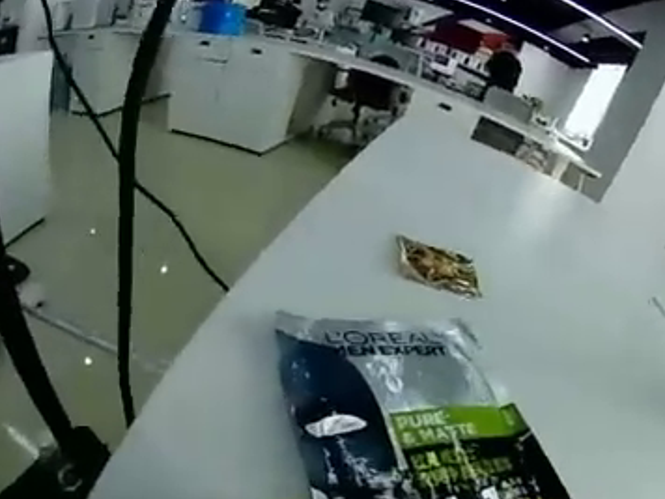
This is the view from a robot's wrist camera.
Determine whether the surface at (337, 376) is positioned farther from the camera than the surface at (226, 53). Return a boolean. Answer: false
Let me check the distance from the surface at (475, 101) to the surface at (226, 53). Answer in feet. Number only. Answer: 6
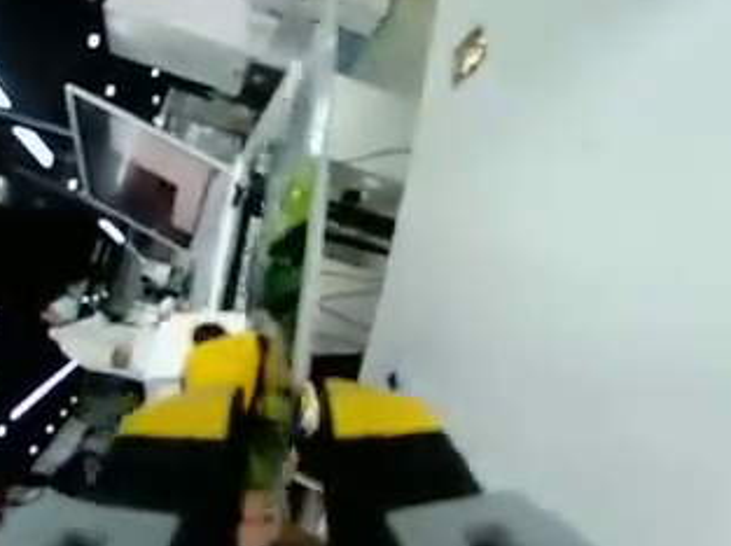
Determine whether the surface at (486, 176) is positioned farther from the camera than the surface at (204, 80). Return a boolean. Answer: false
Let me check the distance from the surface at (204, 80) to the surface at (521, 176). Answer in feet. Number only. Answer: 16
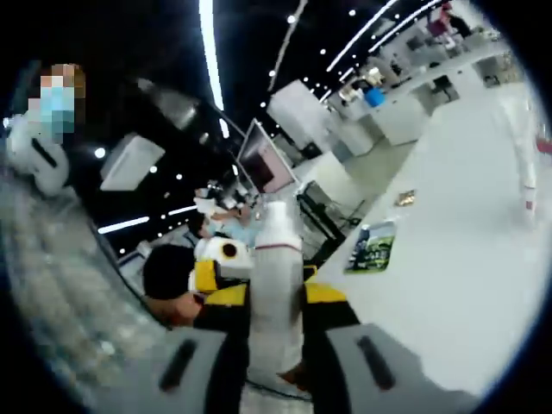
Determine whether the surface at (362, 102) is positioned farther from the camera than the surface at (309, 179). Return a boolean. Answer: true
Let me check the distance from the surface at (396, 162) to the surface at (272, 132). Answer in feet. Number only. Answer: 14
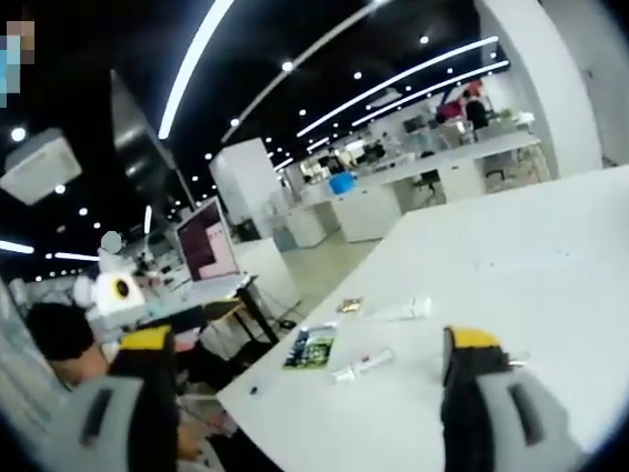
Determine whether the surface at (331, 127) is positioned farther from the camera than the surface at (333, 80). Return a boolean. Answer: true
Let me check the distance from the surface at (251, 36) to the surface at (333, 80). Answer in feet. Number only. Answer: 7
